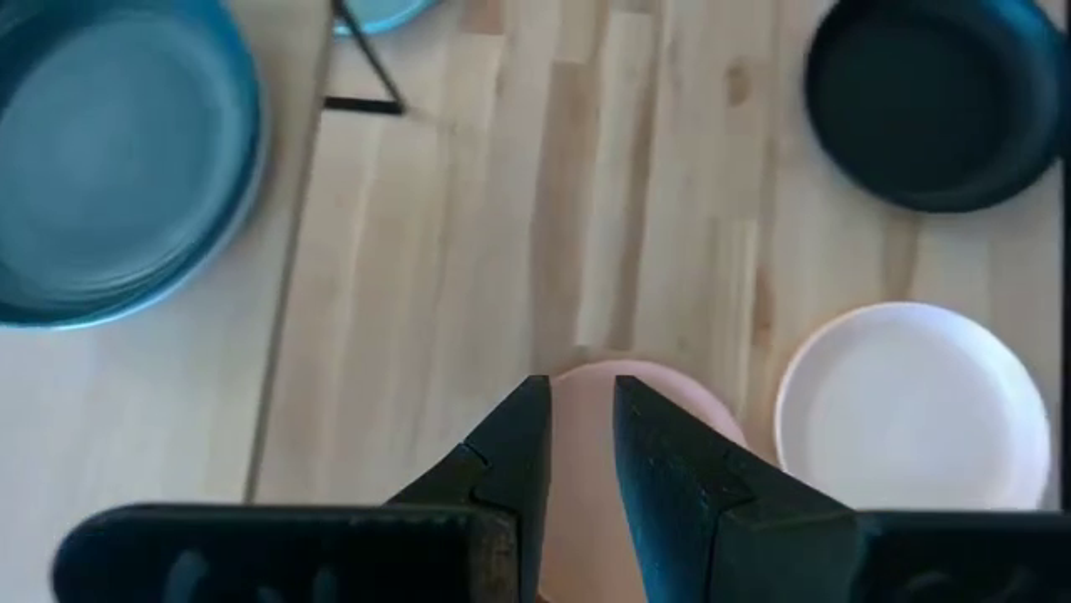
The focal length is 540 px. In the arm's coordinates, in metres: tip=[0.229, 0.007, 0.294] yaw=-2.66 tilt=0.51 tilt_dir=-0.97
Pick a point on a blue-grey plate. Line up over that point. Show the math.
Blue-grey plate: pixel (131, 136)
Where the gripper would land: (581, 396)
Gap right in the picture ≈ -0.228 m
Gap up in the picture ≈ 0.130 m
Picture right, in the arm's axes = (cos(yaw), sin(yaw)) = (cos(-2.66), sin(-2.66)) = (-0.886, -0.463)
Picture up, in the arm's axes = (-sin(yaw), cos(yaw)) = (0.463, -0.886)
Move = gap right · picture right + gap up · picture up = -0.228 · (-0.886, -0.463) + 0.130 · (0.463, -0.886) = (0.262, -0.010) m
Goal = tip + move = (0.229, 0.007) + (0.262, -0.010) = (0.491, -0.003) m
Length of the move = √(0.262² + (-0.010)²) = 0.262 m
Lined up to begin with (within 0.02 m)? 0.262 ≥ 0.02, so no
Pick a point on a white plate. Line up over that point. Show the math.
White plate: pixel (912, 424)
Where the gripper would land: (581, 396)
Gap right in the picture ≈ 0.245 m
Gap up in the picture ≈ -0.022 m
Picture right, in the arm's axes = (cos(yaw), sin(yaw)) = (cos(-2.66), sin(-2.66)) = (-0.886, -0.463)
Picture up, in the arm's axes = (-sin(yaw), cos(yaw)) = (0.463, -0.886)
Move = gap right · picture right + gap up · picture up = 0.245 · (-0.886, -0.463) + (-0.022) · (0.463, -0.886) = (-0.227, -0.094) m
Goal = tip + move = (0.229, 0.007) + (-0.227, -0.094) = (0.002, -0.087) m
Length of the move = √((-0.227)² + (-0.094)²) = 0.246 m
Lined up to begin with (within 0.02 m)? 0.246 ≥ 0.02, so no
